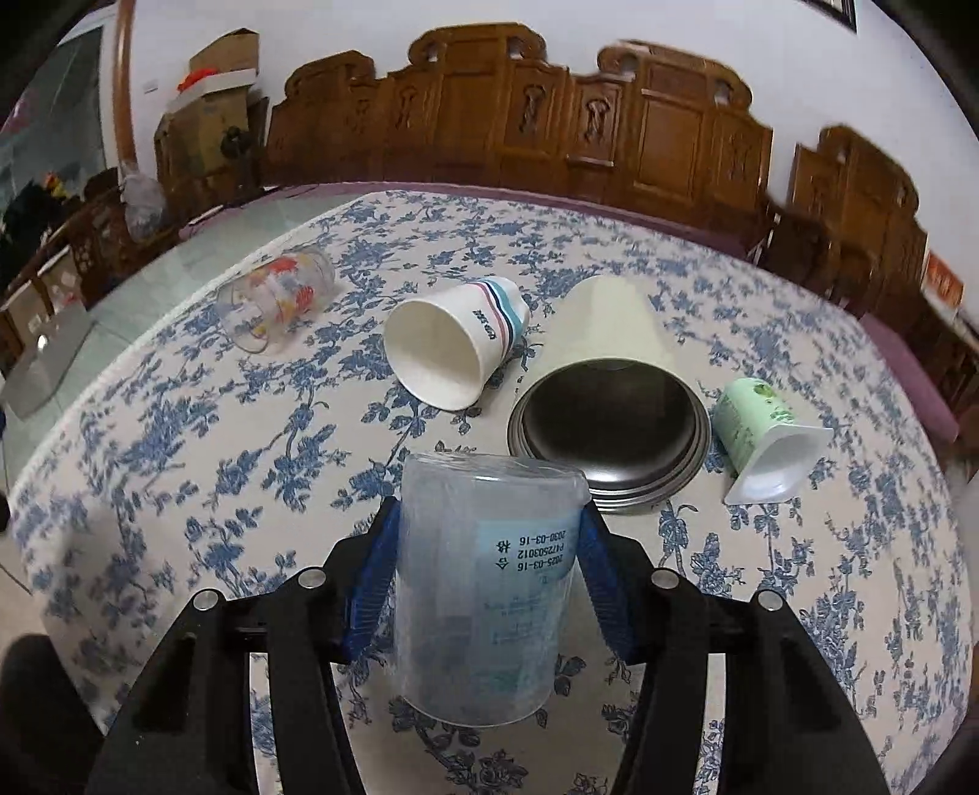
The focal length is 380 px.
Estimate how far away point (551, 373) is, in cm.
14.3
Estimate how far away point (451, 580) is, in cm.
8.8
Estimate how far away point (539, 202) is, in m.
1.00
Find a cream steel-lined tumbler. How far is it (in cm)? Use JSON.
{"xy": [612, 392], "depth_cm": 17.2}
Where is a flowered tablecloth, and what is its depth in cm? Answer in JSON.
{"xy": [245, 428], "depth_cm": 21.4}
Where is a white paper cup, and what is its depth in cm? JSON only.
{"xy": [453, 349], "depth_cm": 20.9}
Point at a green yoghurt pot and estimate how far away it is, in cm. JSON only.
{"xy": [765, 435], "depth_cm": 15.8}
